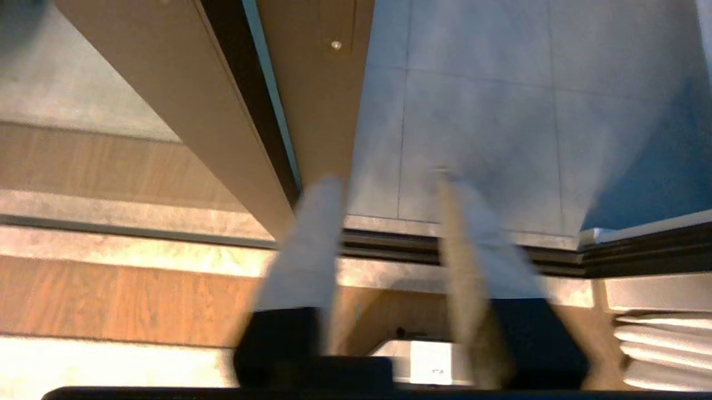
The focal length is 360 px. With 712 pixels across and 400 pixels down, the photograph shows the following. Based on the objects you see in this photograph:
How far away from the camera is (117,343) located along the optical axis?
109.1cm

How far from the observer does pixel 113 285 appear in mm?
1122

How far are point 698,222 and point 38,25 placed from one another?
2.217 metres

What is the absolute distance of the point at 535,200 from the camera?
4.253 feet

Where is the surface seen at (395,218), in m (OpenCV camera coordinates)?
(0.143, 0.049, 1.264)

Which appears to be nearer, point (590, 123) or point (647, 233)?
point (647, 233)

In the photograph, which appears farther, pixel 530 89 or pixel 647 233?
pixel 530 89

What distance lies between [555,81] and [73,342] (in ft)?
6.305

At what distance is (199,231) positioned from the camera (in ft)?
3.930

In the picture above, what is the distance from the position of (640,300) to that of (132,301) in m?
1.556

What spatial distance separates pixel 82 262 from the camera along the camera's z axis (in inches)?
45.21

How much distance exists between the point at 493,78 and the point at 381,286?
3.008 feet

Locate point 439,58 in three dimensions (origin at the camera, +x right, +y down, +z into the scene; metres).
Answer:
(0.333, -0.576, 1.404)

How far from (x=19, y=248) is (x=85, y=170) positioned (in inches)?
12.86

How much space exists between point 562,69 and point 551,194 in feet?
1.748

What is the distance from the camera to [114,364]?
107.5 cm

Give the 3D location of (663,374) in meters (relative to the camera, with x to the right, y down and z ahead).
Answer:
(0.908, 0.497, 1.035)

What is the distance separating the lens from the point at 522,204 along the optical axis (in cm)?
129.3

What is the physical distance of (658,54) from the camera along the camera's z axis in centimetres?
144.7

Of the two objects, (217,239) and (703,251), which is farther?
(217,239)

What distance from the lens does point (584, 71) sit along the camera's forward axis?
142.4 centimetres
